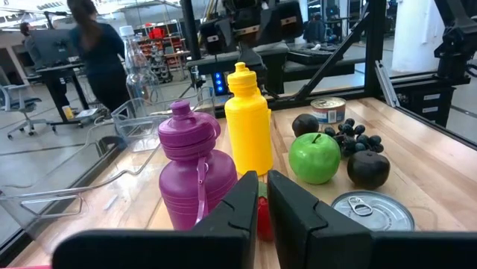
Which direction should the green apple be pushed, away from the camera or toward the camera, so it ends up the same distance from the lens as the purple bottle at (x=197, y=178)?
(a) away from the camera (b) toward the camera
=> b
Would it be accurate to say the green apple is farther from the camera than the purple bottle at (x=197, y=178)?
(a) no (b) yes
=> b
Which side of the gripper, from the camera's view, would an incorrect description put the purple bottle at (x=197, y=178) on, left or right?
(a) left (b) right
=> b
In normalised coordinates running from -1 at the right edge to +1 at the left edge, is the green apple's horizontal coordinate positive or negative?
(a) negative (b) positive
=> a
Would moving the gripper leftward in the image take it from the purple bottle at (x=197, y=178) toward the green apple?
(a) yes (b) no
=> b
